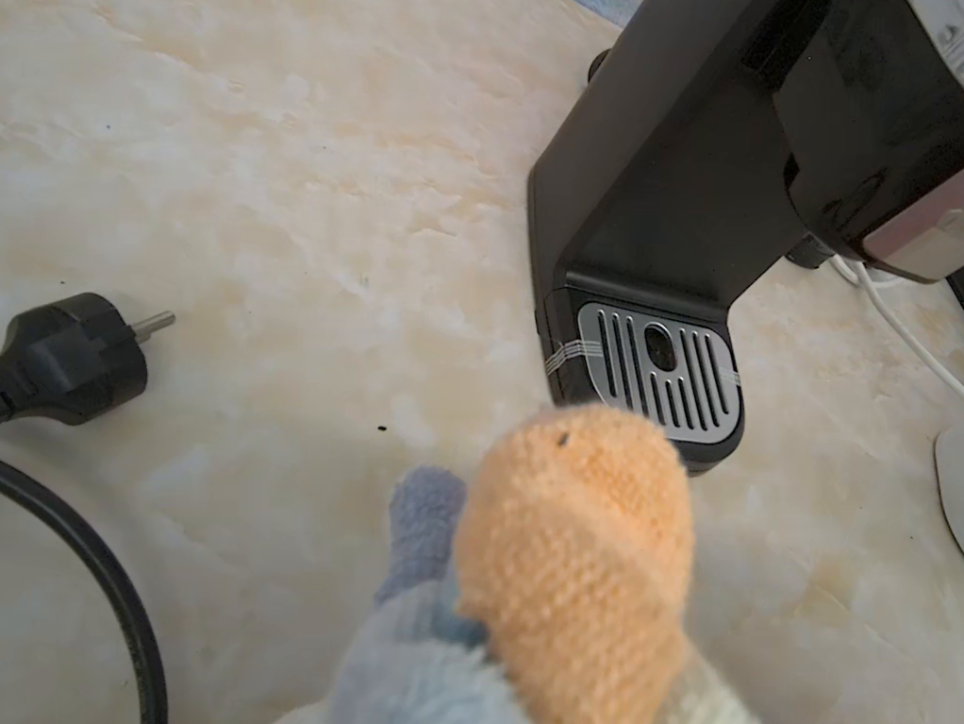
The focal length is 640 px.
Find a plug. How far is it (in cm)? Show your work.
Position in the image: (69, 366)
Edge pixels: (16, 315), (49, 418)
Size in pixels = √((49 - 16)² + (418 - 315)²) = 108 px
Actual size ≈ 3.1 cm
Distance = focal length × actual size / size in pixels = 640 × 3.1 / 108 = 18.4 cm
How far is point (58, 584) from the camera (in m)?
0.193
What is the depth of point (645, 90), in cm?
28.7
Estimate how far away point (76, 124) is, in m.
0.265
